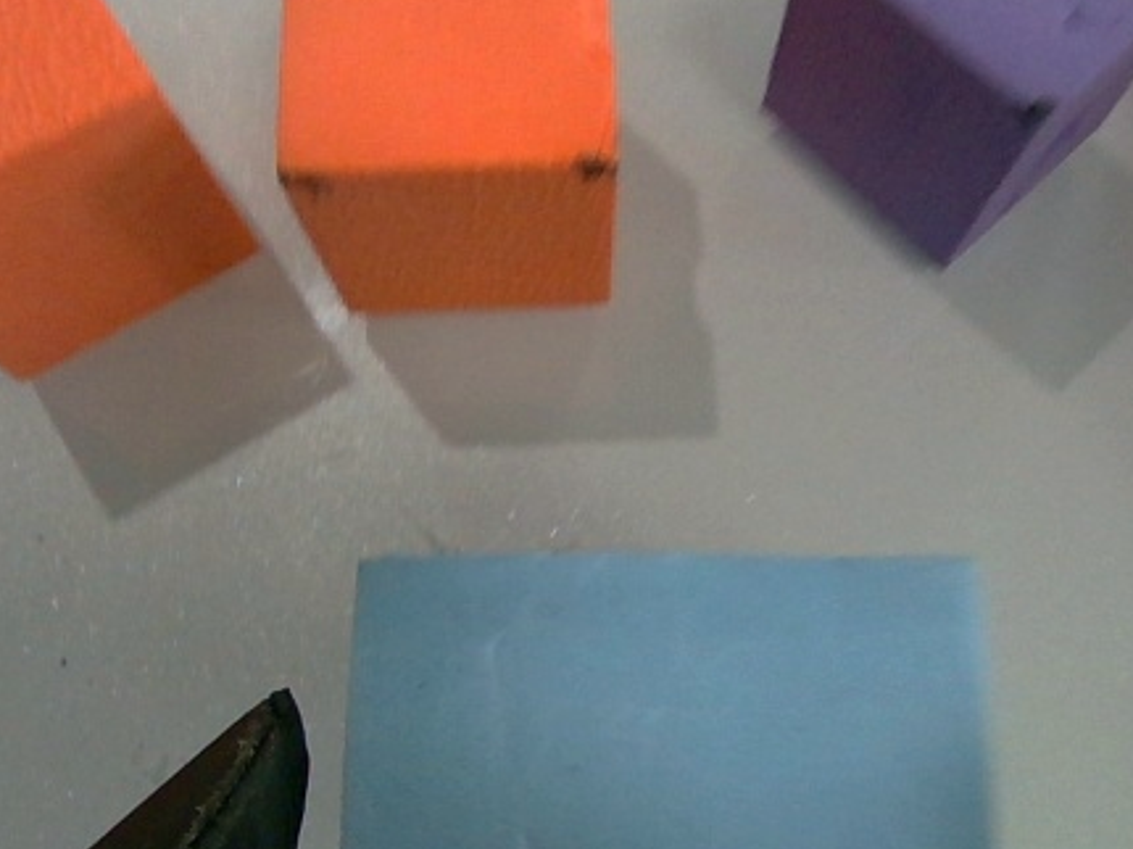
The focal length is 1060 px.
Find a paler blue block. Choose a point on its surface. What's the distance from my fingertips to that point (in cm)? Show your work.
Where the fingertips would meet: at (702, 682), depth ~ 10.2 cm
Paler blue block: at (667, 794), depth ~ 9.2 cm
Ahead = object depth - fingertip depth = 9.2 - 10.2 = -1.0 cm
Right of the fingertips ~ -0.4 cm
Down from the fingertips ~ 0.8 cm
Total distance = sqrt(ahead**2 + right**2 + down**2) = sqrt((-1.0)**2 + (-0.4)**2 + 0.8**2) = 1.3 cm
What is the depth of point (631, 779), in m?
0.093
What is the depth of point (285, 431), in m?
0.227
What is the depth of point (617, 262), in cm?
24.0
